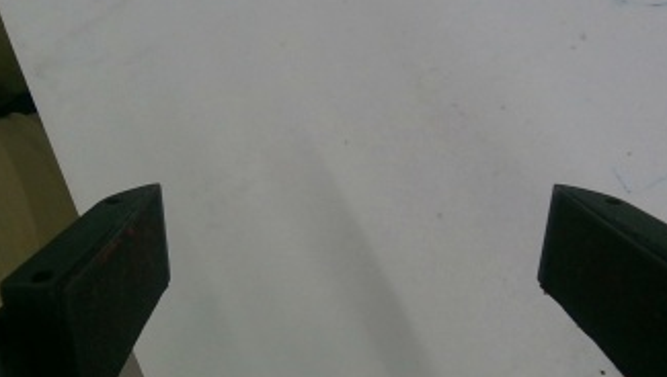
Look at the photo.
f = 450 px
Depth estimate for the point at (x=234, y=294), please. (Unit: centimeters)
It's about 22 cm away.
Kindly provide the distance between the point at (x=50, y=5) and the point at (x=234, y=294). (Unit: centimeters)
That's roughly 20 cm.
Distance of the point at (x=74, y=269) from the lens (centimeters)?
Maybe 6 cm.
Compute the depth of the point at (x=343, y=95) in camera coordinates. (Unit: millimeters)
The camera is 234 mm from the point at (x=343, y=95).
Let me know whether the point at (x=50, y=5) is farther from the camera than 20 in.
No.
